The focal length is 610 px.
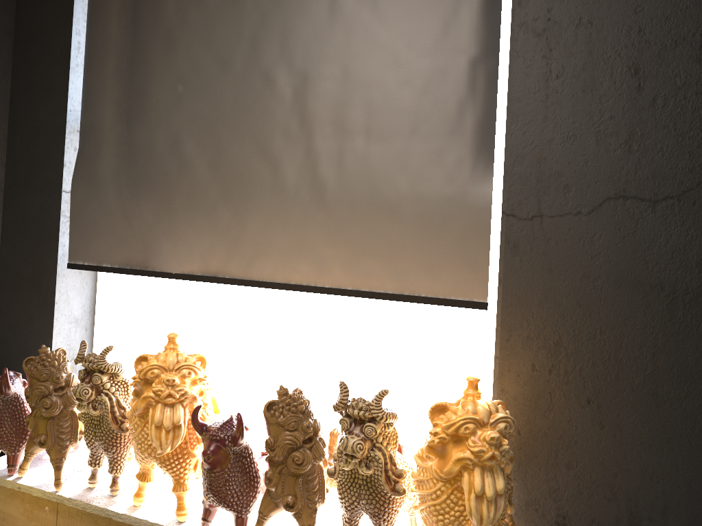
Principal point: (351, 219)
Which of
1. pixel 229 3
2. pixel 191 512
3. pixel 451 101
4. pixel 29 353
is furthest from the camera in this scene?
pixel 29 353

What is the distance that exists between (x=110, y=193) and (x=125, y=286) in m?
1.40

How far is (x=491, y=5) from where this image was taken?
7.86 feet

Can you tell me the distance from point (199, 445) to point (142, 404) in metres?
0.27

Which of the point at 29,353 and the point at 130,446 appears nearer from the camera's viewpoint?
the point at 130,446

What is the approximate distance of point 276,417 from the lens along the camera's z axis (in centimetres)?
191

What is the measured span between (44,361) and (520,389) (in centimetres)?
179

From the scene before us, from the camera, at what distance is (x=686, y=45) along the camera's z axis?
6.29 feet

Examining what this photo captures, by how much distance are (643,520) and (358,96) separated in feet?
6.05

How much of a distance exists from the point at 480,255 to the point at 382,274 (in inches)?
16.2

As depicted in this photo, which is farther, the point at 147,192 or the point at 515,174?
the point at 147,192

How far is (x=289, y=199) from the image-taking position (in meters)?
2.67

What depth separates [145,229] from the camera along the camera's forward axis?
2.99 metres

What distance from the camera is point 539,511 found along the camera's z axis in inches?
79.9

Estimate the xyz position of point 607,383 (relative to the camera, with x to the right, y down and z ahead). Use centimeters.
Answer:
(83, 53, 196)

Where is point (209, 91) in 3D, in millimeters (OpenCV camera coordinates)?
(-668, -603, 2860)

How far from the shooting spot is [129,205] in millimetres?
3037

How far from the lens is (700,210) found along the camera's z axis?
6.18ft

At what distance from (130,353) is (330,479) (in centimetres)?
268

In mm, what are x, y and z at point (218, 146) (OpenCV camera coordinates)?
(-619, -337, 2831)

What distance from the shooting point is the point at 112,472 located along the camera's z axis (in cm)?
227

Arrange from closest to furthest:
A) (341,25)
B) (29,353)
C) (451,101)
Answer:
(451,101), (341,25), (29,353)

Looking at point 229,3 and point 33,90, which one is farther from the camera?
point 33,90
